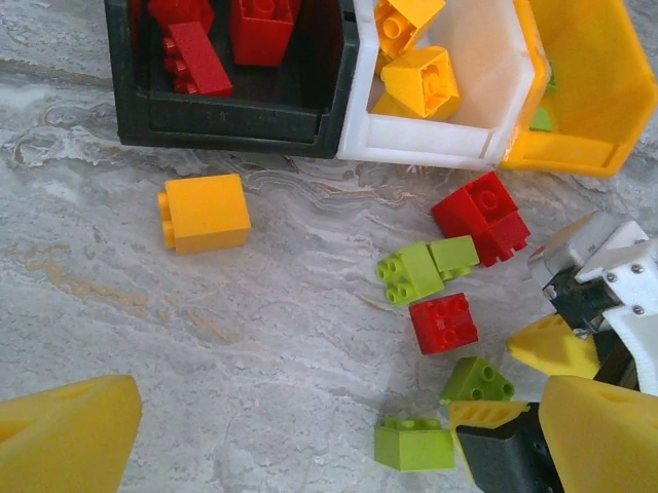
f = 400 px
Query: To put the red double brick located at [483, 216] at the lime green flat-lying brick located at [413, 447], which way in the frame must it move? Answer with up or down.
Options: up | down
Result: down
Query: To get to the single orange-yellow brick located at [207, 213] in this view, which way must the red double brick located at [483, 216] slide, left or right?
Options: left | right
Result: left
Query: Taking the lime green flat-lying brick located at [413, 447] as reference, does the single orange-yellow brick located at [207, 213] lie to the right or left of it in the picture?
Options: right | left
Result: left
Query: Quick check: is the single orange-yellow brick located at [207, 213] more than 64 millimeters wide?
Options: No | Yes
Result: No
